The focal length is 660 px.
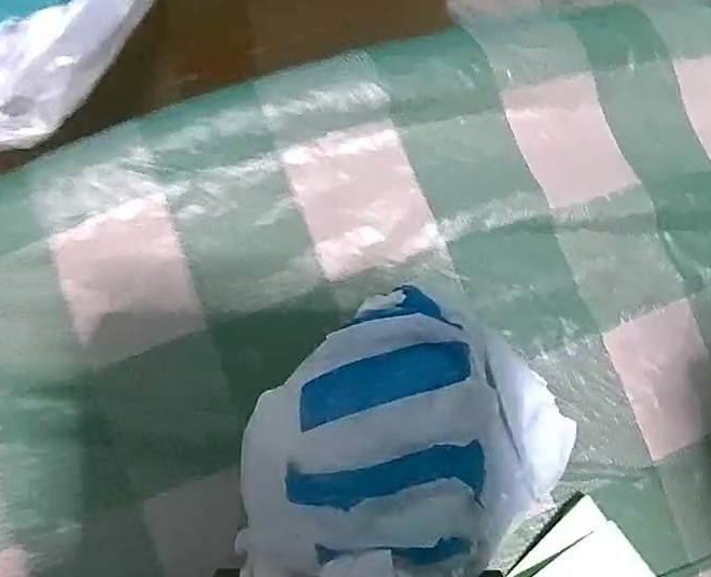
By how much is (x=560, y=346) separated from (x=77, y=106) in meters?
0.249

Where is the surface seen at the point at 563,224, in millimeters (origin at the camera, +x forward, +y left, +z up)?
(166, -54, 18)

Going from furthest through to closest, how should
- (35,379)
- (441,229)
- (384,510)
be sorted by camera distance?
1. (441,229)
2. (35,379)
3. (384,510)

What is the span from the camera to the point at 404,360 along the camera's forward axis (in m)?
0.100

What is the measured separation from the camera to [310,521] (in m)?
0.095

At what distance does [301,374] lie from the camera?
0.104m

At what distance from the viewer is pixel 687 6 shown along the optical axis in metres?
0.184

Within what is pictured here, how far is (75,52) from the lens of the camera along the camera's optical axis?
27.0 cm

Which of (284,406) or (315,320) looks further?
(315,320)

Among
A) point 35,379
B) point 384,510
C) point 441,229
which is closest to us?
point 384,510

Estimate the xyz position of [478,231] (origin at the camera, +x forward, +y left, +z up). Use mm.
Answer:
(163, -30, 15)

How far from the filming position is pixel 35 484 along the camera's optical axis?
0.132 meters

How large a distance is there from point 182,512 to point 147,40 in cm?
27.1

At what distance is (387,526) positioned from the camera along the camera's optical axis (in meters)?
0.093

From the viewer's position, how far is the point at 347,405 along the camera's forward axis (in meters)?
0.098

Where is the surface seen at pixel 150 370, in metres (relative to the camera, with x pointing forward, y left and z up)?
(0.145, 0.047, -0.018)

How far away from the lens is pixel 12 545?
0.126 m

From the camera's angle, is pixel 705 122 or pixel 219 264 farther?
pixel 705 122

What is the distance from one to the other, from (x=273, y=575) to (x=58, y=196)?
0.108 meters

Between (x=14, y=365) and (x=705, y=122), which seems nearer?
(x=14, y=365)

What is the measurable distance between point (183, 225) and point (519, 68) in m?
0.098

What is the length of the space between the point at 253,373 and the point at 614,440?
8.9 centimetres

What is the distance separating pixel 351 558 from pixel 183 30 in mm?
314
